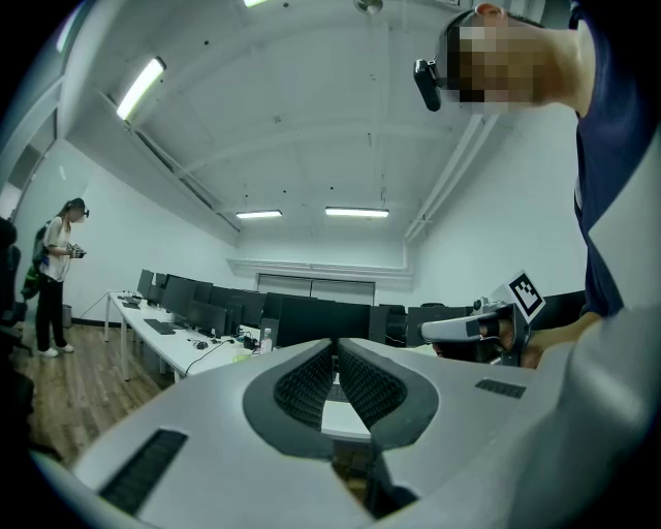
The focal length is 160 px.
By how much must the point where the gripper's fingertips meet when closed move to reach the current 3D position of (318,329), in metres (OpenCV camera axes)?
(-0.086, 0.328, 0.752)

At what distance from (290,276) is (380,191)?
10.594 feet

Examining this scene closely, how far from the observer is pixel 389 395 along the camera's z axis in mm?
62

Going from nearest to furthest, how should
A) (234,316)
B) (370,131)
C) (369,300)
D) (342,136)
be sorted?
(234,316) → (370,131) → (342,136) → (369,300)

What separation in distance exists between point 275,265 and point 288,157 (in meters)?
2.625

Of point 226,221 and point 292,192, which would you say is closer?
point 292,192

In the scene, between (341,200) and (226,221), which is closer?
(341,200)

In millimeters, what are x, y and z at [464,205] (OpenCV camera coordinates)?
(1975, -872, 1853)

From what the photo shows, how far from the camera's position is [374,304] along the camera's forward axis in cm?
391.4

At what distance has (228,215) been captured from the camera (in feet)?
13.786

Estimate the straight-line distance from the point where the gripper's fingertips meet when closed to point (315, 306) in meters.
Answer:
0.828

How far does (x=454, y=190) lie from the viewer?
206.0 cm

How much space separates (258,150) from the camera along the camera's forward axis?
225.0 centimetres

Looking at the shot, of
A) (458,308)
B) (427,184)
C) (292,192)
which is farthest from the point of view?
(292,192)

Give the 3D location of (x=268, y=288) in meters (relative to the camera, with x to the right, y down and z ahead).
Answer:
(-1.924, 0.768, 4.469)

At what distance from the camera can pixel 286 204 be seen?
11.561ft

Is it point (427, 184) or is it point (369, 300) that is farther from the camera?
point (369, 300)

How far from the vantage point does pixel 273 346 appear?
0.982 m

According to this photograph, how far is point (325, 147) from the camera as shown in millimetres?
2176

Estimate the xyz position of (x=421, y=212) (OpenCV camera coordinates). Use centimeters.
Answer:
(160.2, -91.2, 250.5)

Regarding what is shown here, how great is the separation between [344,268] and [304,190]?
1990mm

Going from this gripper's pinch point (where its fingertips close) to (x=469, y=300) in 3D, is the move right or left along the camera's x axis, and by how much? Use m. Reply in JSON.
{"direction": "right", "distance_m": 1.854}

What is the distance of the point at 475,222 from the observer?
63.97 inches

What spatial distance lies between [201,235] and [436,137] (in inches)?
207.68

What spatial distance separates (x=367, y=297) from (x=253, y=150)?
405.4cm

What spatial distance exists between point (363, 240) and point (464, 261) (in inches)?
100.20

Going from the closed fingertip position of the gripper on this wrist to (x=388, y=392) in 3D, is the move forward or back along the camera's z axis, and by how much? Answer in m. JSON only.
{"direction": "back", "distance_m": 0.047}
